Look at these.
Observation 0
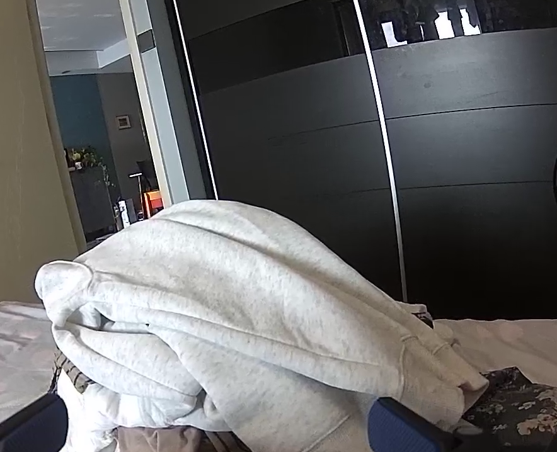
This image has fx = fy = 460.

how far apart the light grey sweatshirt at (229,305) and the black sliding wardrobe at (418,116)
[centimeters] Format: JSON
{"value_cm": 129.5}

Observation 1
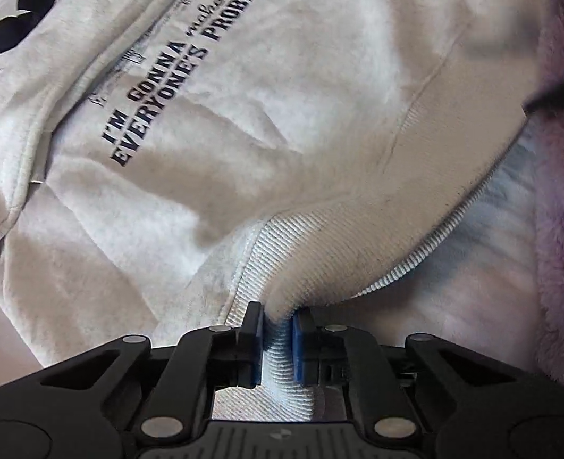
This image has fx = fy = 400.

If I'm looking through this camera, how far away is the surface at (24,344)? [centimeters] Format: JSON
{"value_cm": 27.4}

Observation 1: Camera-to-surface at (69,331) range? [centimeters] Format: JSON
{"value_cm": 24.7}

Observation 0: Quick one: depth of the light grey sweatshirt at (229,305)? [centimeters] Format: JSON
{"value_cm": 36.8}

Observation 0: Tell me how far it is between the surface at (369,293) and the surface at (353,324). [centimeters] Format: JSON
{"value_cm": 7.0}

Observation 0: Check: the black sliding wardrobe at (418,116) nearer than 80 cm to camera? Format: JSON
{"value": false}

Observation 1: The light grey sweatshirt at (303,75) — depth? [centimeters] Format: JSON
{"value_cm": 24.9}

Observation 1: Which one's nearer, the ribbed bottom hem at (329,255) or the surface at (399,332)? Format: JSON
{"value": "ribbed bottom hem at (329,255)"}

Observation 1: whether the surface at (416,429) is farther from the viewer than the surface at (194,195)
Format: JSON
{"value": false}

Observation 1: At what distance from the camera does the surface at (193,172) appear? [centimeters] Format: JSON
{"value_cm": 25.8}

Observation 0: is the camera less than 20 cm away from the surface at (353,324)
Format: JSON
{"value": false}

